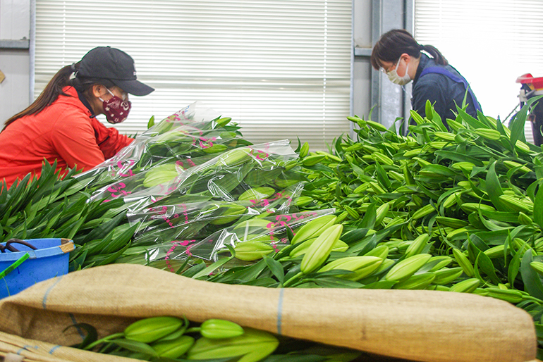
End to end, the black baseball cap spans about 0.24 meters.
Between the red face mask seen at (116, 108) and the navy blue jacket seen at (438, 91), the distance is 1.22 meters.
